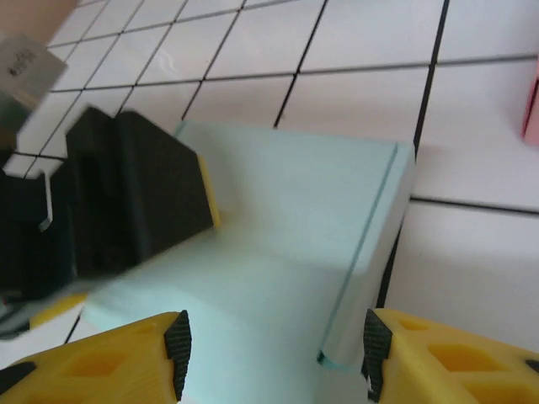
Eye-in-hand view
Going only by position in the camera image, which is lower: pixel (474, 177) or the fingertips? The fingertips.
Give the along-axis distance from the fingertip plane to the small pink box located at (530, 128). 91mm.
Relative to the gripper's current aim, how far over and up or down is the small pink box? 124mm right / 35mm up.
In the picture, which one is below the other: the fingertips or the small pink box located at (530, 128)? The fingertips.
